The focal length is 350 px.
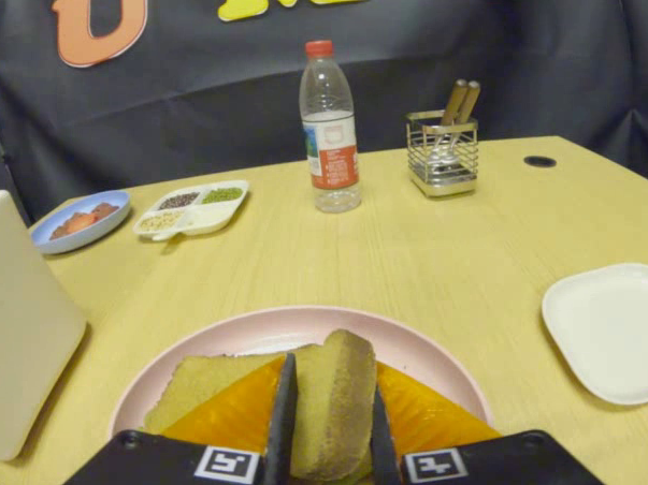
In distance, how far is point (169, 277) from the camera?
1.158 feet

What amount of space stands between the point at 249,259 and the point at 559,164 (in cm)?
52.5

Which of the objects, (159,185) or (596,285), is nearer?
(596,285)

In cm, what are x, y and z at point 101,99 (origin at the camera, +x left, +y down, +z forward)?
(54.9, -37.9, 63.7)

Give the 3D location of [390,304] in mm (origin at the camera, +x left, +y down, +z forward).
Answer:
(-54, 58, 276)

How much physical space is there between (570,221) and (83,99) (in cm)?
101.1

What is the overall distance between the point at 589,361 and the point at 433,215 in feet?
0.894

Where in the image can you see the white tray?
(634, 334)

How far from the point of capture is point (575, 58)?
566 mm

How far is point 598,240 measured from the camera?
28.5 cm

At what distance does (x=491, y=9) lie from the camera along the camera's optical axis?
546 millimetres

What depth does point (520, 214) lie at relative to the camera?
1.203ft

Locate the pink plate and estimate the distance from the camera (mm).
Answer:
(247, 334), 236 mm

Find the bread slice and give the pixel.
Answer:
(333, 405)

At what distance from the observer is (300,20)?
0.594m

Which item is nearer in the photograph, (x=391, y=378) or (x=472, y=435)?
(x=472, y=435)

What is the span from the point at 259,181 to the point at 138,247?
0.828 feet

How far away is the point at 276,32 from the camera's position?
0.607m

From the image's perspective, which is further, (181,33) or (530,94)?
(530,94)

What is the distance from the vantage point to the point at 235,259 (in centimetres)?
37.1
